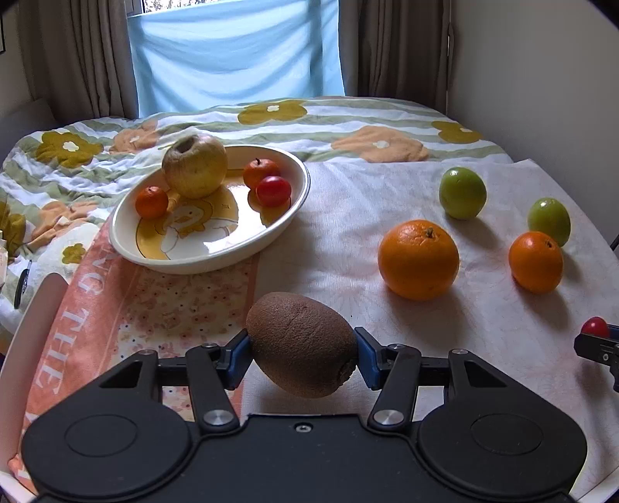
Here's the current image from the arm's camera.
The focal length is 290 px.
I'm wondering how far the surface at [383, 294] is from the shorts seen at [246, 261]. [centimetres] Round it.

I don't see the shorts anywhere in the frame.

Give a pixel on a red tomato, and its distance along the optical axis in centimetres.

[273, 190], 26 cm

Give a pixel on the brown kiwi, and its distance along the optical axis in centimetres.

[302, 344], 12 cm

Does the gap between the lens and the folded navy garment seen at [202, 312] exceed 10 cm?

The camera can't see the folded navy garment from here.

Where in the image do you see a cream bowl, and how far from the camera (in centimetres)?

[209, 267], 21 cm

